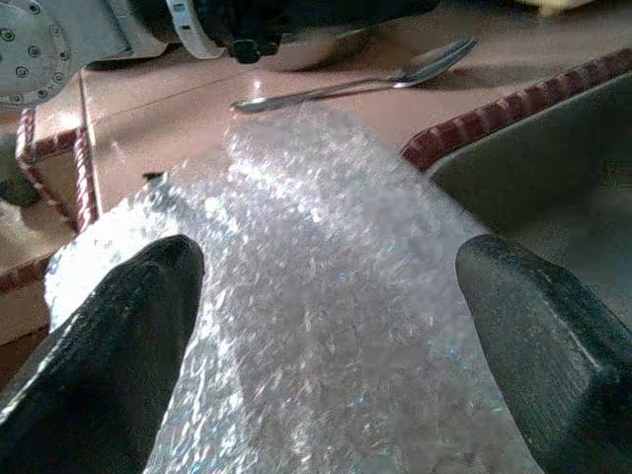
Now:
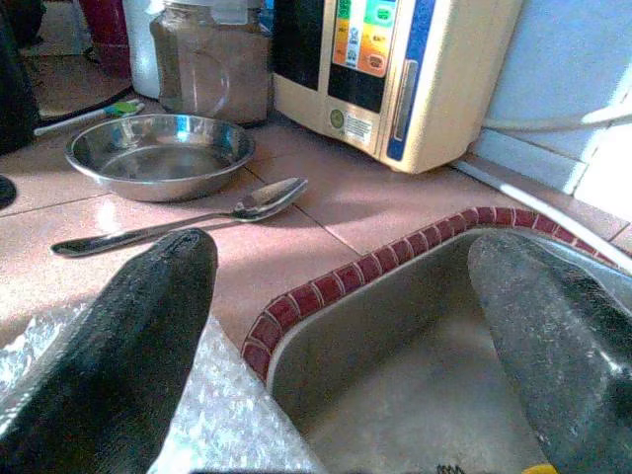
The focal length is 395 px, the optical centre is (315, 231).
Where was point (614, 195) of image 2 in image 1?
out of view
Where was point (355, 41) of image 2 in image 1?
out of view
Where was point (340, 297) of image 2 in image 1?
[484, 135]
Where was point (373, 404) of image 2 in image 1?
hidden
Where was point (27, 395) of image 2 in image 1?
on the gripper
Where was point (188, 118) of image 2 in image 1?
out of view
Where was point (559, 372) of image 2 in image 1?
on the gripper
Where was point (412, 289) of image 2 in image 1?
[565, 137]
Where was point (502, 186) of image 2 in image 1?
out of view
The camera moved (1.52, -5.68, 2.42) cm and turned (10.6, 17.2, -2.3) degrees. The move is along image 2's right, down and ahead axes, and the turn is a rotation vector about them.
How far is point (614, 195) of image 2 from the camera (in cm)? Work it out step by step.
Match in image 1: out of view, so can't triangulate
Depth ≈ 38.7 cm
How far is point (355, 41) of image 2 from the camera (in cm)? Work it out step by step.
Match in image 1: out of view, so can't triangulate
Depth ≈ 36.4 cm
